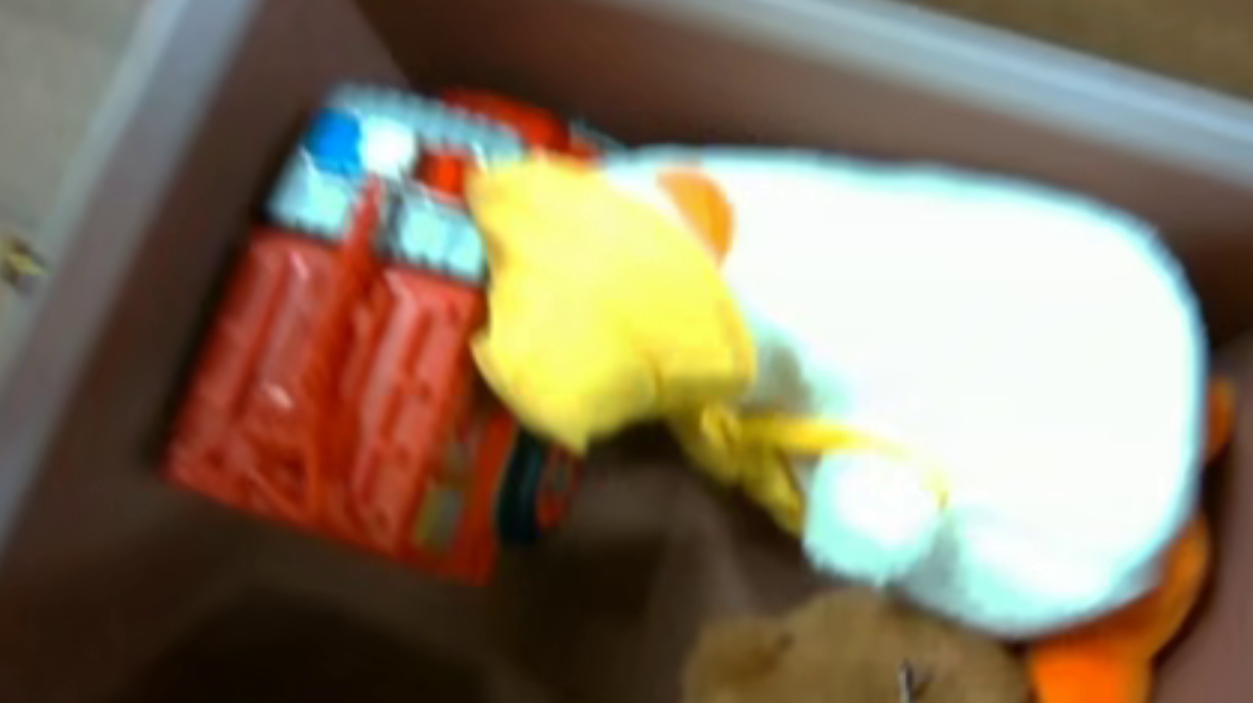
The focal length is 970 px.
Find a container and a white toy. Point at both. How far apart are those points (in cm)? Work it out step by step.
Container: at (124, 647), depth: about 18.0 cm
White toy: at (901, 336), depth: about 15.0 cm
Difference in the image plane: about 14.9 cm
Depth difference = 18.0 - 15.0 = 3.0 cm
Total distance = sqrt(difference in the image plane^2 + depth difference^2) = sqrt(14.9^2 + 3.0^2) = 15.2 cm
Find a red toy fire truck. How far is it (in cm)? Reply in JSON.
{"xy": [351, 438], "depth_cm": 15.2}
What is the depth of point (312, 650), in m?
0.22
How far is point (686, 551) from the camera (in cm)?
21.7
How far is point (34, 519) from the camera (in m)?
0.15
